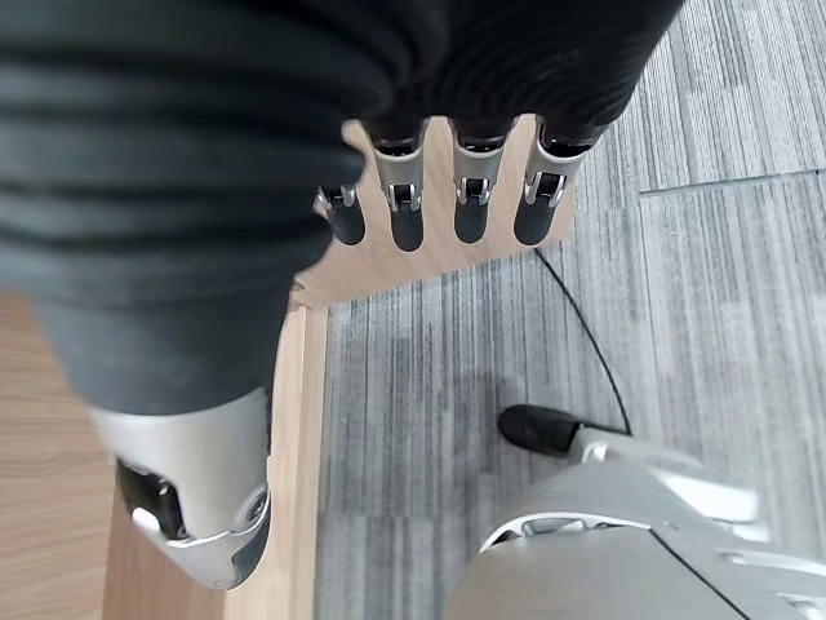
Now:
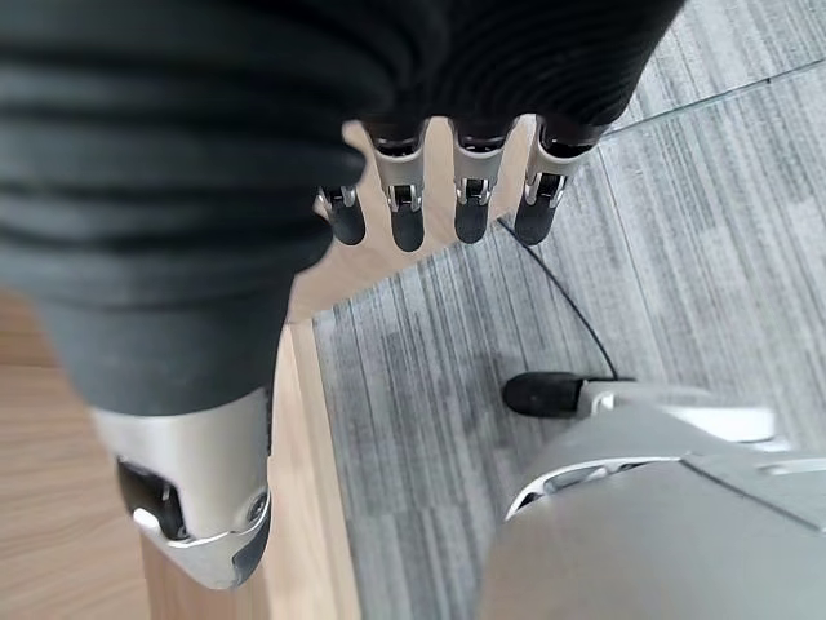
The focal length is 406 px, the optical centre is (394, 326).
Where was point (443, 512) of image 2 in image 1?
[416, 524]
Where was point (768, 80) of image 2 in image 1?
[817, 172]
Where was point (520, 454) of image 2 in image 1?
[504, 483]
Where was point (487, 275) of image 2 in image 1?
[506, 301]
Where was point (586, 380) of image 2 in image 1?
[583, 424]
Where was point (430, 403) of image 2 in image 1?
[425, 415]
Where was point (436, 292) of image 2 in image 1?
[454, 307]
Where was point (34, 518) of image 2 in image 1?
[17, 444]
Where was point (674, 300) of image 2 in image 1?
[685, 364]
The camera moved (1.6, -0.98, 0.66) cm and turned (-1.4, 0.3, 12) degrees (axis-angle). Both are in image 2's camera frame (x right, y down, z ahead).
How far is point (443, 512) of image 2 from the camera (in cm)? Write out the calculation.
Same point in image 1: (416, 524)
Lens distortion: small
Without the rotation = (416, 524) rotated by (1.4, -0.3, -12) degrees = (453, 503)
Parallax in x = 453 - 443 = 10 px
Pixels from centre = 453 - 394 = 59 px
Depth = (focal length * move right - pixels from centre * move ahead) / parallax = (406 * 1.6 - 59 * 0.66) / 10 = (649.6 - 38.94) / 10 = 610.66 / 10 = 61.1 cm
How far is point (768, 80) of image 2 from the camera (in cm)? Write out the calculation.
Same point in image 1: (817, 172)
Lens distortion: small
Without the rotation = (817, 172) rotated by (1.4, -0.3, -12) degrees = (775, 76)
Parallax in x = 775 - 768 = 7 px, too small to triangulate
Depth ~ 53.1 cm
